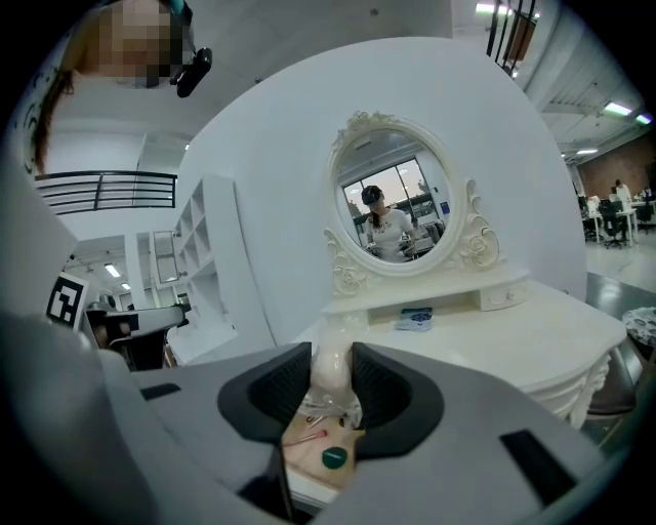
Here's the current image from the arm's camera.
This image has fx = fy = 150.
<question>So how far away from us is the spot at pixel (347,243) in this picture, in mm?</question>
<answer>632 mm</answer>
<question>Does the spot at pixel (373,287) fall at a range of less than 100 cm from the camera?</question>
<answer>yes</answer>
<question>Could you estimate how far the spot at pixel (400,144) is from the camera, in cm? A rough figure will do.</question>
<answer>50 cm</answer>
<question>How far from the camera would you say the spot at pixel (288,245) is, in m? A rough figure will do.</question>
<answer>0.85 m</answer>
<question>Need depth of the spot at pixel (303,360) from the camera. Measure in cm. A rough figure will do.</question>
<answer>9 cm</answer>
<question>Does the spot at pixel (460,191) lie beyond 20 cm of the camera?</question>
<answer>yes</answer>
